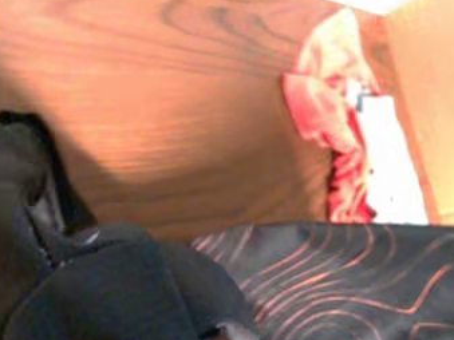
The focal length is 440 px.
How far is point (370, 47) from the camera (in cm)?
79.2
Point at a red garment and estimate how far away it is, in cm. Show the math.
Position in the image: (331, 64)
Opposite edges: (311, 34), (373, 215)
Size in pixels = √((373 − 311)² + (215 − 34)²) = 191 px
True size ≈ 30.1 cm
Depth = focal length × true size ÷ size in pixels = 440 × 30.1 ÷ 191 = 69.3 cm
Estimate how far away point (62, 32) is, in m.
0.420
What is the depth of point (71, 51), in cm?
42.2
